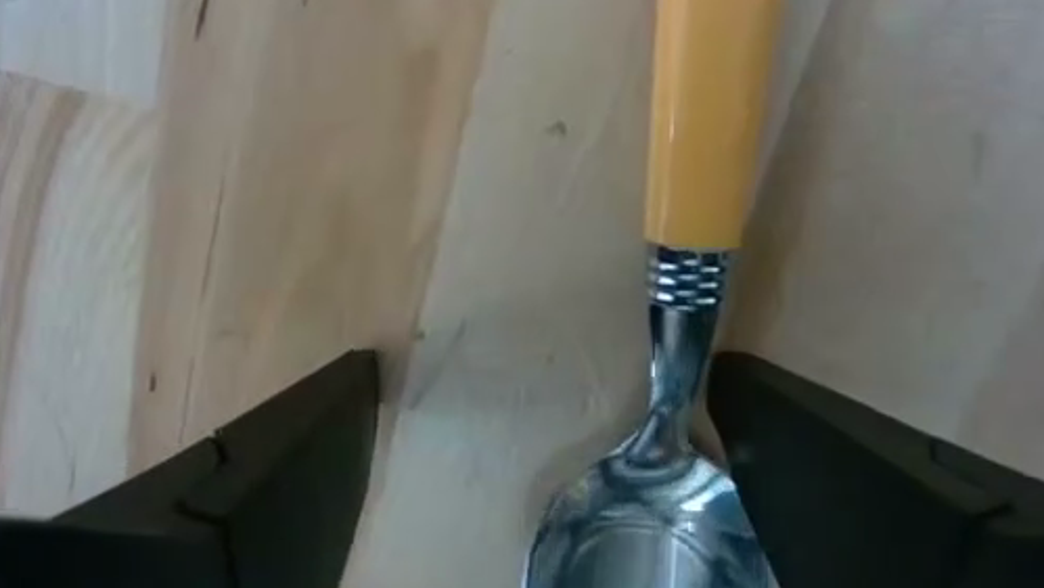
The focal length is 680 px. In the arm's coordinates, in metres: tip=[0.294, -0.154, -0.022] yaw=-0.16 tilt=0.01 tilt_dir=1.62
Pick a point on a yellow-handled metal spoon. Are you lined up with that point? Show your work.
Yellow-handled metal spoon: pixel (647, 557)
Where the gripper would land: (556, 375)
Offset right in the image ~ 0.014 m
Offset up in the image ~ -0.022 m
Image right, in the arm's axes = (cos(yaw), sin(yaw)) = (cos(-0.16), sin(-0.16)) = (0.987, -0.159)
Image up, in the arm's axes = (-sin(yaw), cos(yaw)) = (0.159, 0.987)
Move = offset right * image right + offset up * image up = 0.014 * (0.987, -0.159) + (-0.022) * (0.159, 0.987) = (0.010, -0.024) m
New position = tip + move = (0.294, -0.154) + (0.010, -0.024) = (0.304, -0.178) m
Length of the move = sqrt(0.010**2 + (-0.024)**2) = 0.026 m
Lined up (within 0.02 m)? 0.026 >= 0.02, so no
